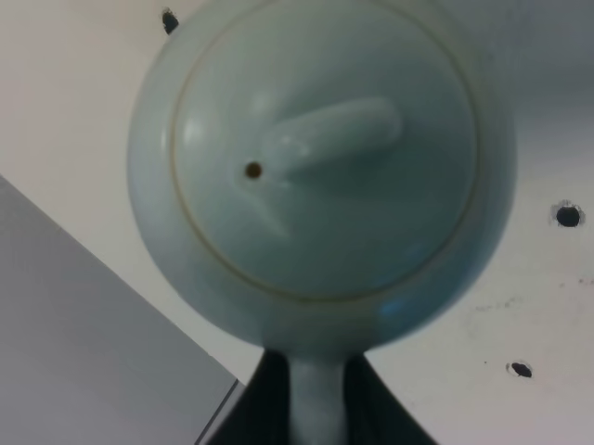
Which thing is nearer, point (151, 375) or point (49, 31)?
point (49, 31)

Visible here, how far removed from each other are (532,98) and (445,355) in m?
0.16

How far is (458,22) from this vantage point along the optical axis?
170mm

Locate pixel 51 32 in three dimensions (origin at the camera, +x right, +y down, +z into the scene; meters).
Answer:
(-0.110, -0.084, 0.256)

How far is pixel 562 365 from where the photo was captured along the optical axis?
0.836 feet

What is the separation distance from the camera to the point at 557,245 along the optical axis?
21.0cm

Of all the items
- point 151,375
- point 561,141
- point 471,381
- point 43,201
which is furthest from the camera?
point 151,375

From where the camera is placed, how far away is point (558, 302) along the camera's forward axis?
23.0 centimetres

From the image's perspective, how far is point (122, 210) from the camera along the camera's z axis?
0.34 meters

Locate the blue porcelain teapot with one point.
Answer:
(321,167)

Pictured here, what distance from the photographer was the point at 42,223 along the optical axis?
40.4 centimetres

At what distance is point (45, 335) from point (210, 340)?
6.29 inches

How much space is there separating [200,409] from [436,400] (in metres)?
0.25

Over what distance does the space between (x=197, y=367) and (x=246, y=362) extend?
0.09 m

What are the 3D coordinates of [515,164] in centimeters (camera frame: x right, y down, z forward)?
(7.4, -1.9, 19.2)

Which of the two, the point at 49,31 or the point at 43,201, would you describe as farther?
the point at 43,201

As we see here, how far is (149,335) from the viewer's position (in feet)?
1.52

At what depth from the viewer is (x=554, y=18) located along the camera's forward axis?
0.515 feet
